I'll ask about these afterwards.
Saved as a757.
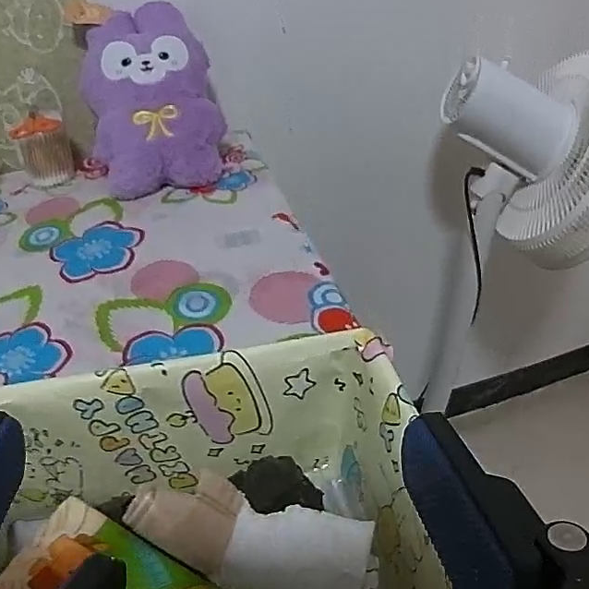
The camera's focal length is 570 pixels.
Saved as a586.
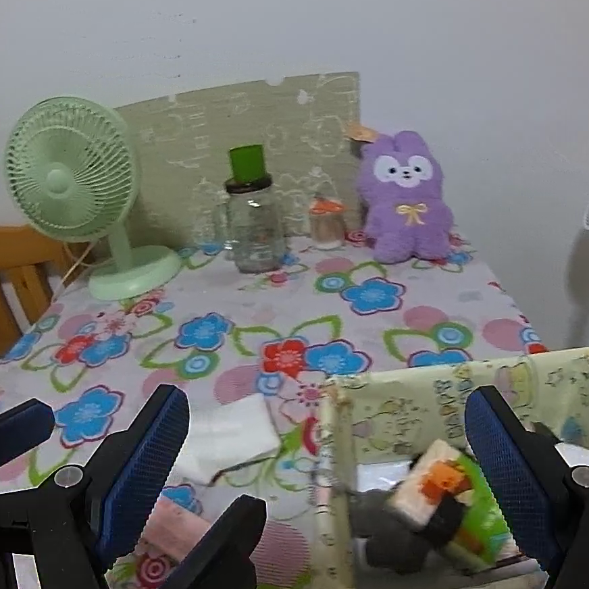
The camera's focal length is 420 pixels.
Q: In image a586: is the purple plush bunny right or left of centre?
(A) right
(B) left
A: A
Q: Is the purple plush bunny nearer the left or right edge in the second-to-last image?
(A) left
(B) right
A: A
